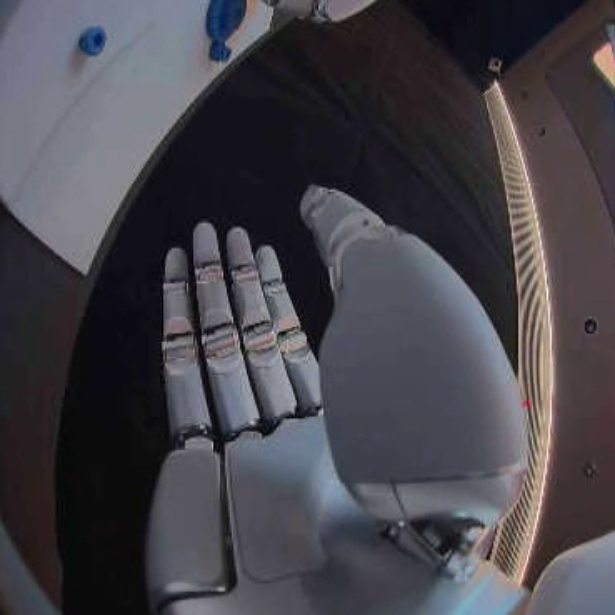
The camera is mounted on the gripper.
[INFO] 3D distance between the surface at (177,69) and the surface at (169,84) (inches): 0.6
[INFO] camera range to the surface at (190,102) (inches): 7.7
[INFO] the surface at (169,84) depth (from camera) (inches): 5.9
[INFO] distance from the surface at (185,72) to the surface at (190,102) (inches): 1.5
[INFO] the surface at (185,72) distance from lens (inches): 6.2
